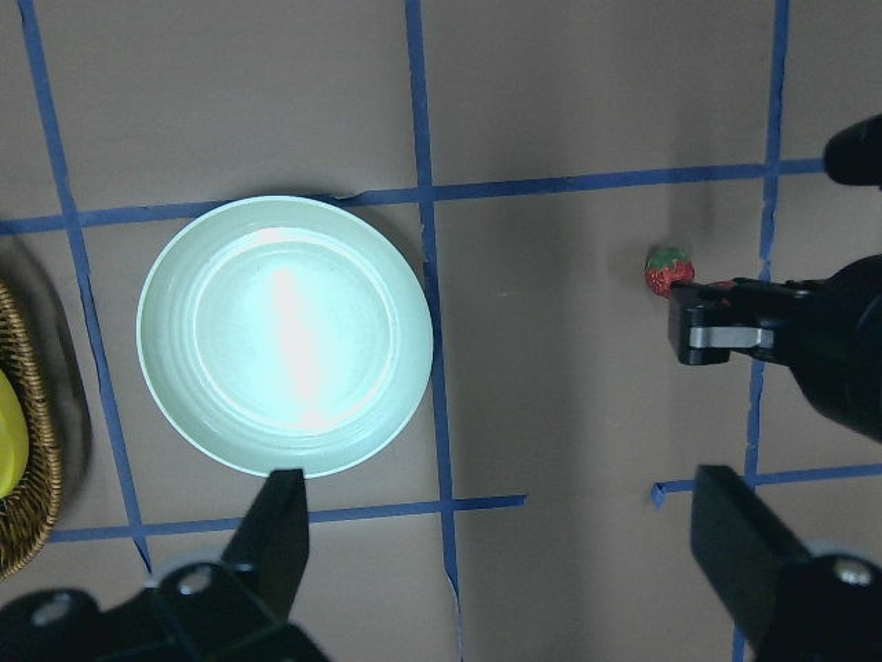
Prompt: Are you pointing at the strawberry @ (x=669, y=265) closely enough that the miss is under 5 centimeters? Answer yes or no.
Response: No.

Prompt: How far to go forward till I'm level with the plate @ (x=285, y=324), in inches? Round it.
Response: Close to 11 inches.

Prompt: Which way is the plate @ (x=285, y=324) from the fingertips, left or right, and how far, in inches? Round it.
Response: Just about 5 inches left.

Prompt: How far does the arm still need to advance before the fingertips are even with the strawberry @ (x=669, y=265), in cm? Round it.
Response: It's 28 centimeters.

